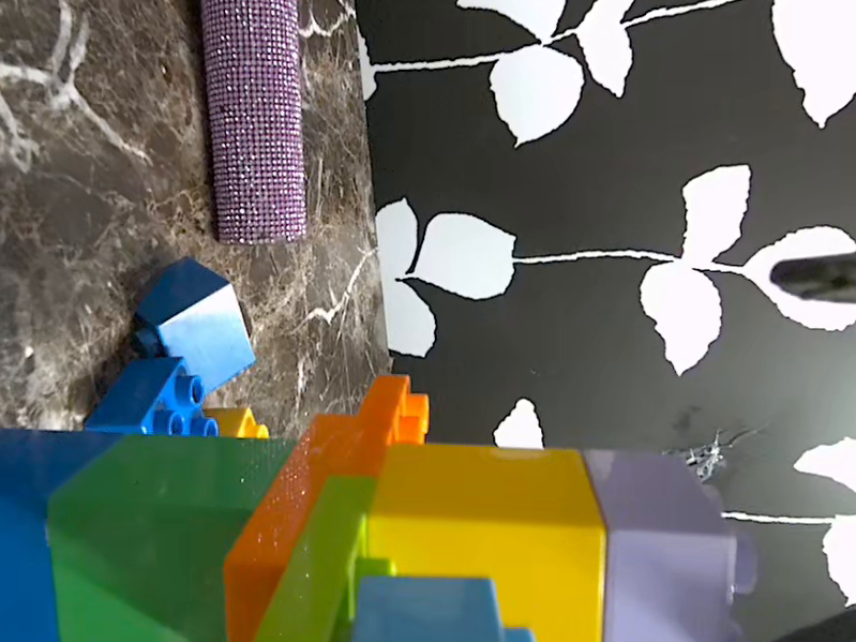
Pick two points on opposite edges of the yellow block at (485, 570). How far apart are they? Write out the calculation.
True span ≈ 3.3 cm
Edge pixels: (393, 566), (603, 576)
Span in pixels = √((603 - 393)² + (576 - 566)²) = 210 px
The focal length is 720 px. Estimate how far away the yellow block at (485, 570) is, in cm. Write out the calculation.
Depth = focal length × true span / span in pixels = 720 × 3.3 / 210 = 11.3 cm
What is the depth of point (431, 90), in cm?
65.3
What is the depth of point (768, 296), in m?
0.623
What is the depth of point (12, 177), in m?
0.187
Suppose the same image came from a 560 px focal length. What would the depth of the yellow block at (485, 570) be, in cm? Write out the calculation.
Depth = focal length × true span / span in pixels = 560 × 3.3 / 210 = 8.8 cm
